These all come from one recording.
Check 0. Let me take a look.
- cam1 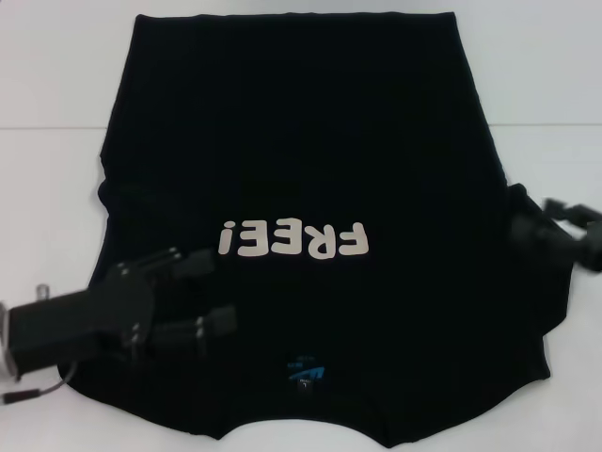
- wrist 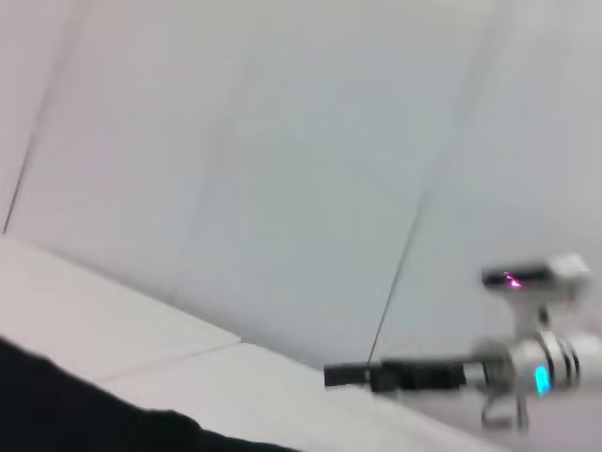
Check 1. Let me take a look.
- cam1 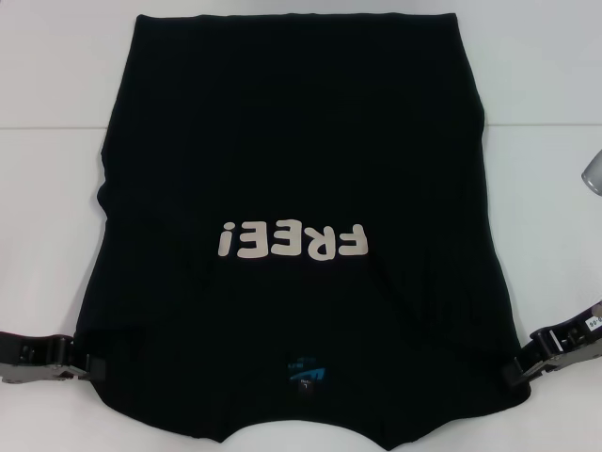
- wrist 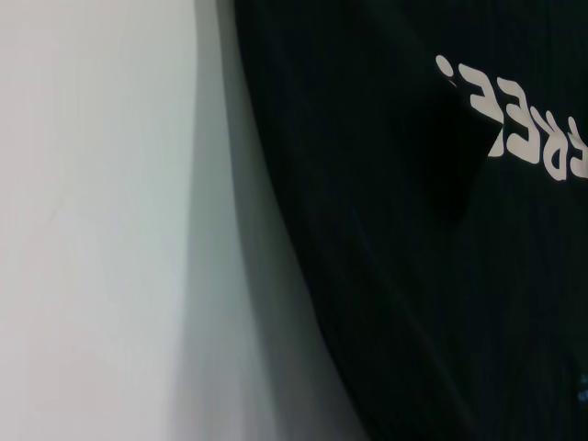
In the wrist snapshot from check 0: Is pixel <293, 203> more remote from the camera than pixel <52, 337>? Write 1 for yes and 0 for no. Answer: 1
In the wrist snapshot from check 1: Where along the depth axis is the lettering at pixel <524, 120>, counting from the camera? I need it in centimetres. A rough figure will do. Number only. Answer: 34
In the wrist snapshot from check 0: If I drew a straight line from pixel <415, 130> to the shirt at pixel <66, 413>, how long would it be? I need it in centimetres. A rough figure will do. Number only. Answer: 58
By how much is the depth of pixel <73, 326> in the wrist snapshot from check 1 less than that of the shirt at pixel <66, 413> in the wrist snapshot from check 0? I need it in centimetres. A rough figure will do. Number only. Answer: 35
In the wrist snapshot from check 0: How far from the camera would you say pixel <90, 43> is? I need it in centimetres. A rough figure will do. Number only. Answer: 101
